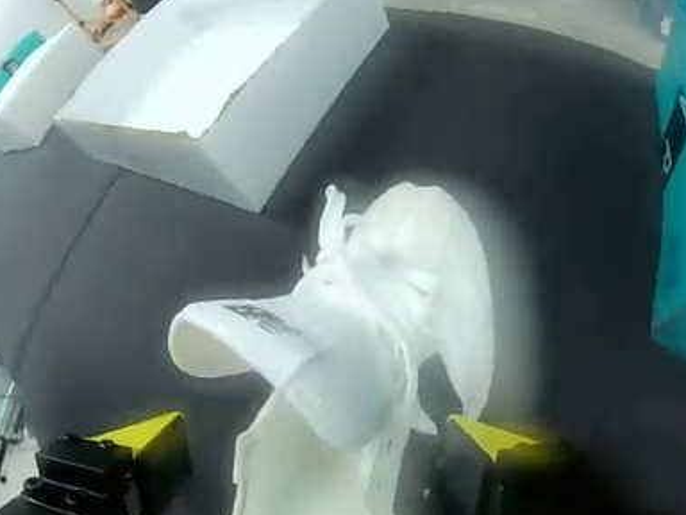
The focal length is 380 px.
Operator: Between the surface at (68, 349) and the surface at (590, 11), which is nearer the lens? Tell me briefly.
Robot: the surface at (68, 349)
Operator: What's the as-the-crow-flies distance from the surface at (68, 349) to the surface at (106, 177)? Tell me briefly.
Robot: Estimated: 9.6 inches.
Operator: Check whether the distance from the camera to the surface at (497, 70) is below 30 inches. (Y/N)
Robot: Y
Operator: Depth to the surface at (149, 109), please. Tell me briefly.
Robot: Looks like 18.9 inches.
Operator: Which sits in front relative to the camera, the surface at (106, 177) or the surface at (458, 124)? Answer in a sentence.
Robot: That would be the surface at (458, 124).
Operator: How far away does the surface at (284, 124) sit from the point where this was shot? Tell me briefly.
Robot: 12.3 inches.
